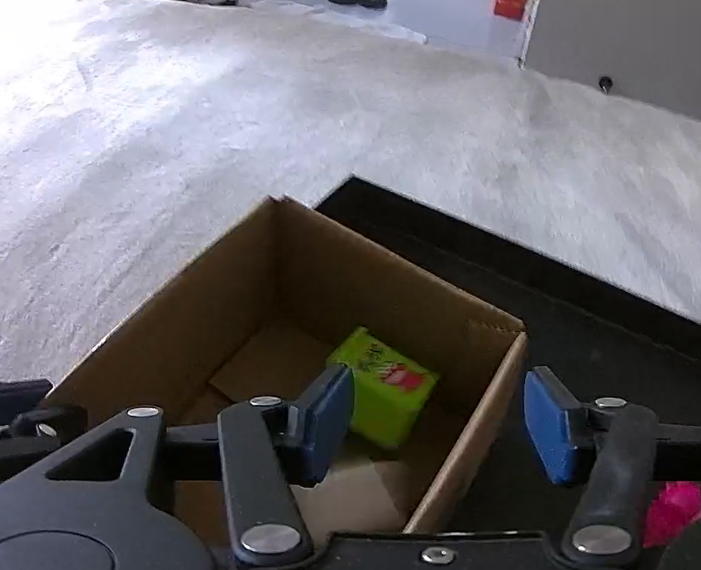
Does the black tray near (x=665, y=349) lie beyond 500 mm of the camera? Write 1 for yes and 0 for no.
0
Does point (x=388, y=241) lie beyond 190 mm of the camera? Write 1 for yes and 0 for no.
1
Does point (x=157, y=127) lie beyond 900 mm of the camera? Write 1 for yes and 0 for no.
0
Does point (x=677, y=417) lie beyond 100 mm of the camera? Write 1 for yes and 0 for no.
1
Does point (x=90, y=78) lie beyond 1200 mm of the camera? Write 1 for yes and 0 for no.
0
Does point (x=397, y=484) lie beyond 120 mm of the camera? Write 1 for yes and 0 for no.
1
